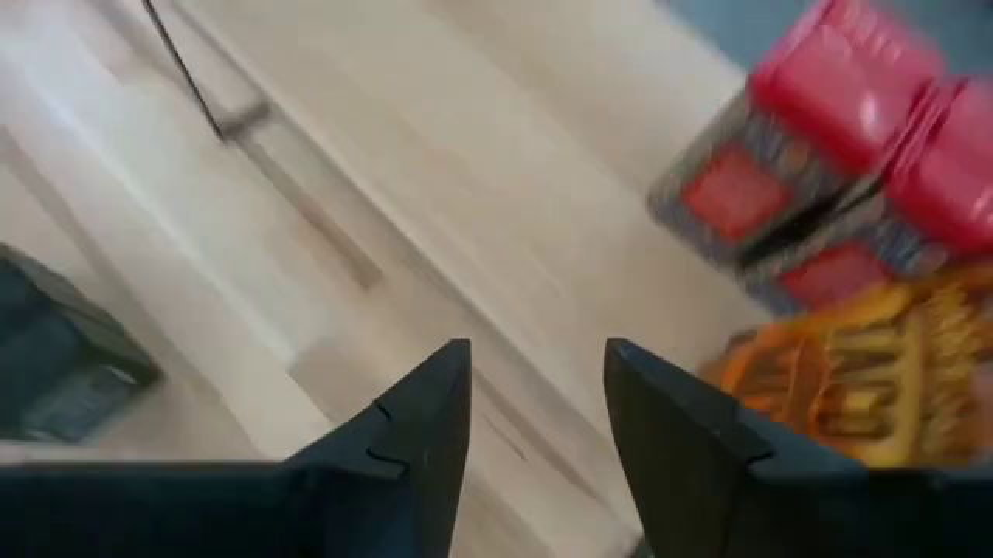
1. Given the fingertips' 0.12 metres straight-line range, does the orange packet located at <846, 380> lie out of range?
No.
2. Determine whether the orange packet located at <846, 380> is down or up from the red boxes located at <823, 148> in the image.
Down.
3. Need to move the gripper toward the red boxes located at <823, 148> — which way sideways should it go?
Right.
